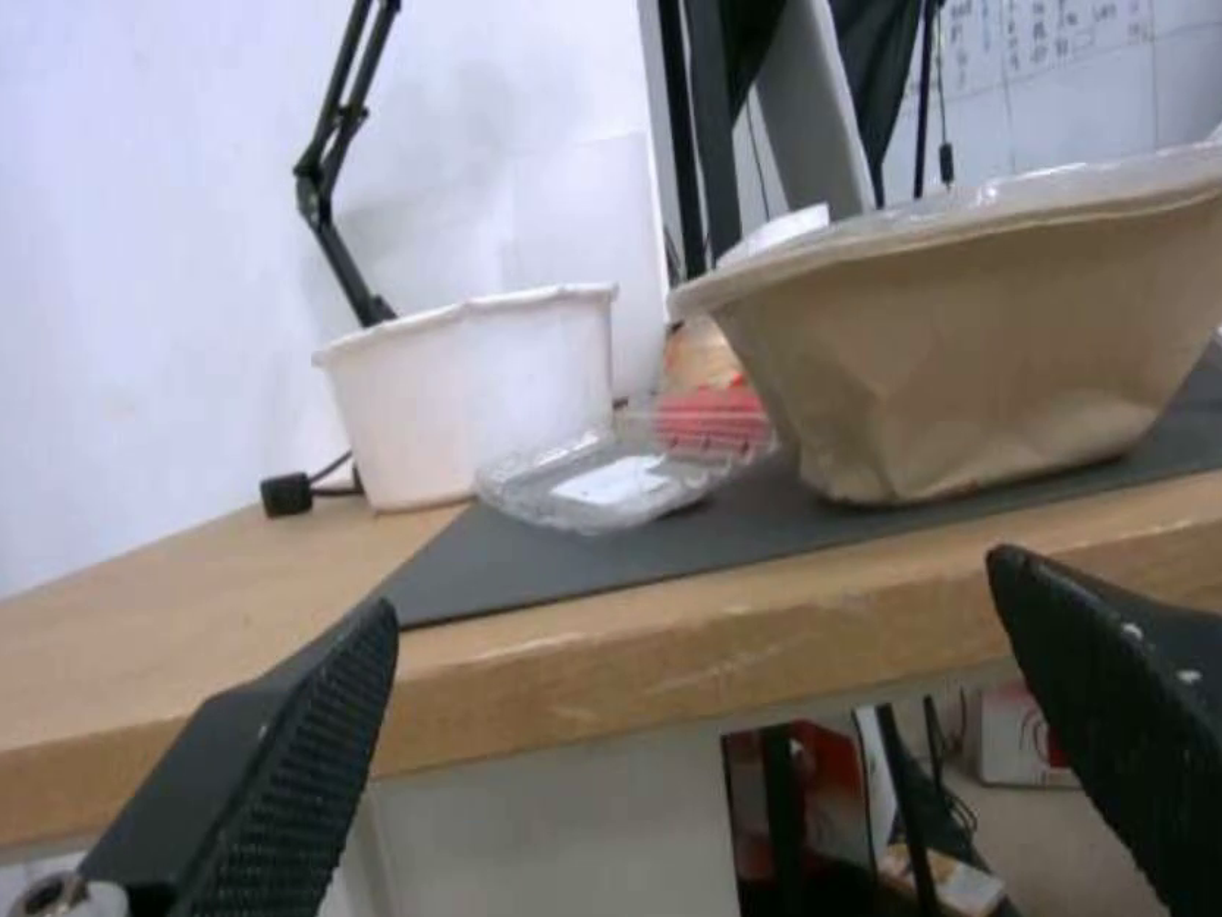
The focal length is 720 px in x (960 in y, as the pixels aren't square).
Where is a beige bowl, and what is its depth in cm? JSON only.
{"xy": [948, 345], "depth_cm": 20.9}
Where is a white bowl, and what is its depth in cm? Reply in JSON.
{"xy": [478, 382], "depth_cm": 45.6}
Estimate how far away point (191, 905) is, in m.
0.069
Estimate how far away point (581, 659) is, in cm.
20.3
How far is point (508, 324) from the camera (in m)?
0.449
